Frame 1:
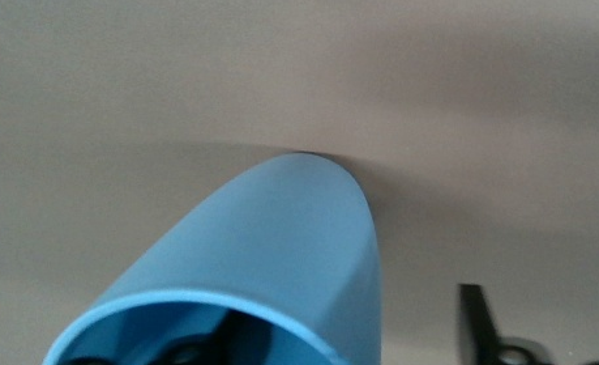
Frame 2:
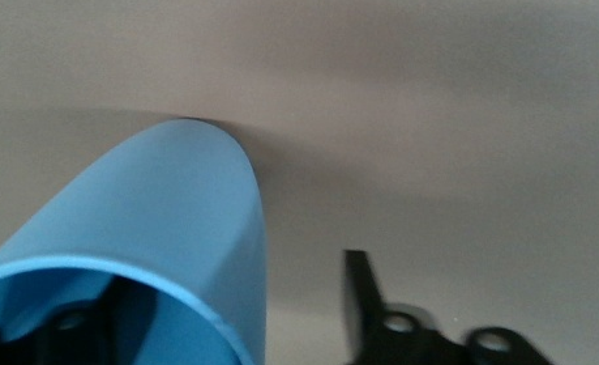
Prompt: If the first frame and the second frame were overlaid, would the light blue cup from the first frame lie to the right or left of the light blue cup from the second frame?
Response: Right.

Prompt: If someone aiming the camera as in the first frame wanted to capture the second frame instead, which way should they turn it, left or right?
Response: Right.

